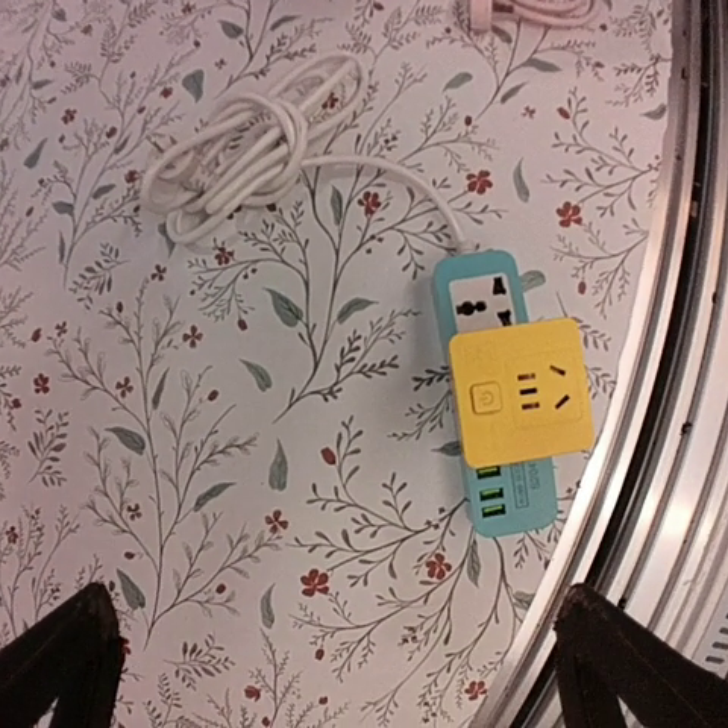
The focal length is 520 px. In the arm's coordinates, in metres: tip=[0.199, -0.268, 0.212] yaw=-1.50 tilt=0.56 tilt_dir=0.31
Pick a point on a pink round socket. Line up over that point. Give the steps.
Pink round socket: at (483, 26)
Going straight down, the gripper lands at: (388, 483)
Gap right in the image ≈ 0.078 m
Gap up in the image ≈ 0.318 m
Image right, in the arm's axes = (cos(yaw), sin(yaw)) = (cos(-1.50), sin(-1.50)) = (0.071, -0.997)
Image up, in the arm's axes = (-sin(yaw), cos(yaw)) = (0.997, 0.071)
Move = gap right × image right + gap up × image up = 0.078 × (0.071, -0.997) + 0.318 × (0.997, 0.071) = (0.323, -0.055) m
Goal = tip + move = (0.199, -0.268) + (0.323, -0.055) = (0.522, -0.323) m
Length of the move = √(0.323² + (-0.055)²) = 0.328 m
Lined up to begin with (within 0.02 m)? 0.328 ≥ 0.02, so no
